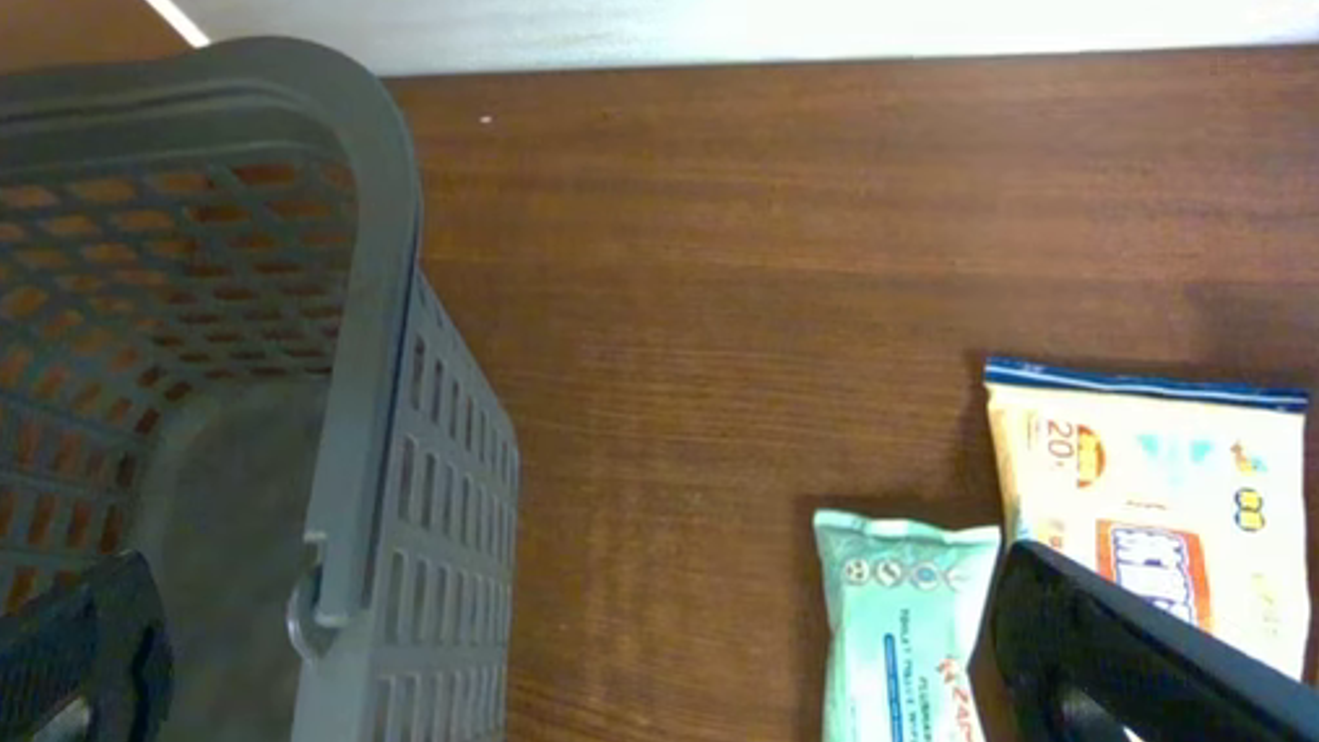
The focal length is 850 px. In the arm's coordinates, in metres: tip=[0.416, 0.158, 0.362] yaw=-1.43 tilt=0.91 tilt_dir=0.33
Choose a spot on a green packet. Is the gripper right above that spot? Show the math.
Green packet: pixel (906, 568)
Spot straight below the gripper: (751, 665)
Gap right in the image ≈ 0.078 m
Gap up in the image ≈ 0.042 m
Image right, in the arm's axes = (cos(yaw), sin(yaw)) = (cos(-1.43), sin(-1.43)) = (0.140, -0.990)
Image up, in the arm's axes = (-sin(yaw), cos(yaw)) = (0.990, 0.140)
Move = gap right × image right + gap up × image up = 0.078 × (0.140, -0.990) + 0.042 × (0.990, 0.140) = (0.052, -0.071) m
New position = tip + move = (0.416, 0.158) + (0.052, -0.071) = (0.468, 0.087) m
Distance to move = √(0.052² + (-0.071)²) = 0.088 m
Lined up (within 0.02 m)? 0.088 ≥ 0.02, so no
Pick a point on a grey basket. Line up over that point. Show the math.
Grey basket: pixel (107, 347)
Spot straight below the gripper: (751, 665)
Gap right in the image ≈ -0.324 m
Gap up in the image ≈ 0.154 m
Image right, in the arm's axes = (cos(yaw), sin(yaw)) = (cos(-1.43), sin(-1.43)) = (0.140, -0.990)
Image up, in the arm's axes = (-sin(yaw), cos(yaw)) = (0.990, 0.140)
Move = gap right × image right + gap up × image up = -0.324 × (0.140, -0.990) + 0.154 × (0.990, 0.140) = (0.107, 0.342) m
New position = tip + move = (0.416, 0.158) + (0.107, 0.342) = (0.523, 0.500) m
Distance to move = √(0.107² + 0.342²) = 0.358 m
Lined up already (within 0.02 m)? 0.358 ≥ 0.02, so no
